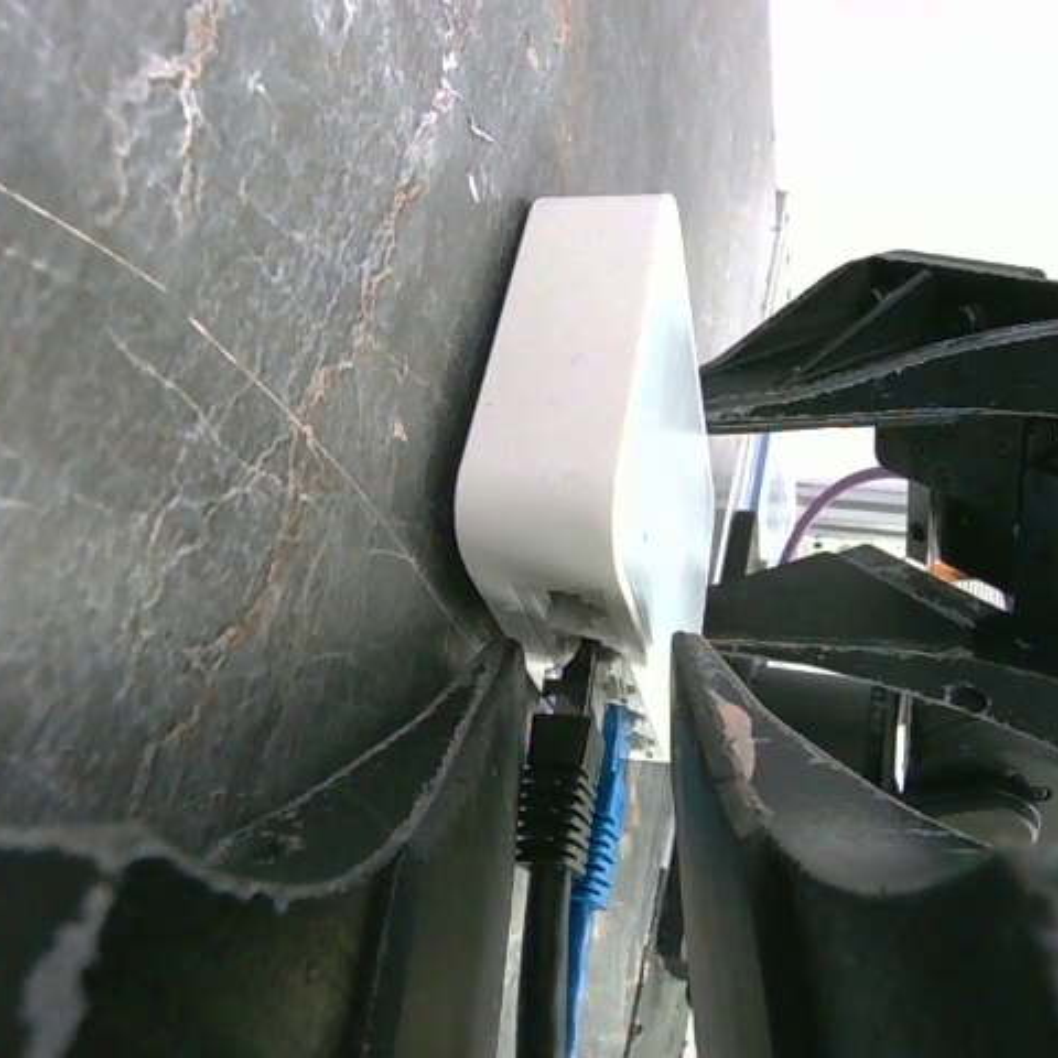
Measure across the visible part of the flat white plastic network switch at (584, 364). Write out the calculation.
Actual size: about 7.0 cm
Edge pixels: (584, 197), (584, 638)
Size in pixels = 638 - 197 = 441 px
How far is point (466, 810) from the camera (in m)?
0.089
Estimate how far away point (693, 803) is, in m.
0.110
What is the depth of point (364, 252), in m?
0.109
